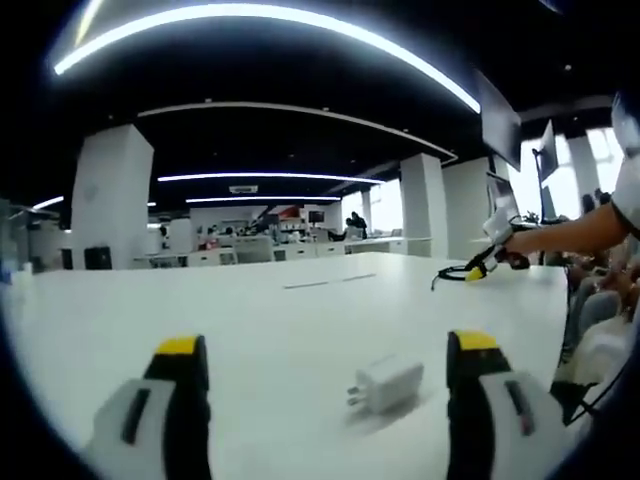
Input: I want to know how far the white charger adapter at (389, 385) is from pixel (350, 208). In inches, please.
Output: Close to 236.6 in.
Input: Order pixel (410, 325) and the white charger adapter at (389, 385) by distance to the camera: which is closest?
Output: The white charger adapter at (389, 385).
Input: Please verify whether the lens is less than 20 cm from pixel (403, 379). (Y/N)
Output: Y
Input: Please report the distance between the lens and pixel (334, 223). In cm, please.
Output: Roughly 605.4 cm.
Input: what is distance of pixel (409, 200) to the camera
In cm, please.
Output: Roughly 471.5 cm from the viewpoint.
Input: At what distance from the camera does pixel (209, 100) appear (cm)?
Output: I'd estimate 194.3 cm.
